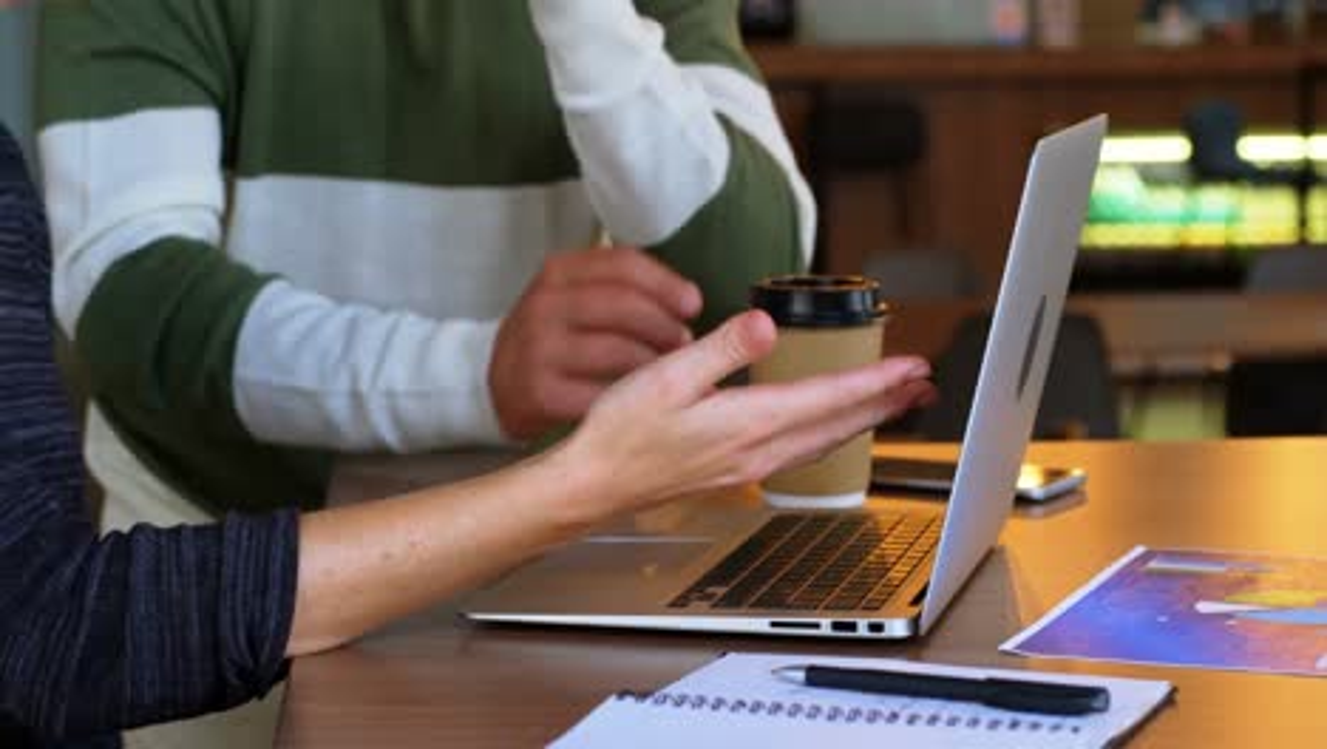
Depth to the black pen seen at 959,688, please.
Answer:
169.4 cm
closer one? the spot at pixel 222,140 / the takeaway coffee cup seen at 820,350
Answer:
The takeaway coffee cup seen at 820,350
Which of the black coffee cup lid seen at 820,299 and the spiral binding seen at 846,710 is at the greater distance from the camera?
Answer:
The black coffee cup lid
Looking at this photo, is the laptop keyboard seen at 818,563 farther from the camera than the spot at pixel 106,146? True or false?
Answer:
False
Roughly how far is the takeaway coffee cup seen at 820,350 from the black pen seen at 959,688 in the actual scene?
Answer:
47.0 cm
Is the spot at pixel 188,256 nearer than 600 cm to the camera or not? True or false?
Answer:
True
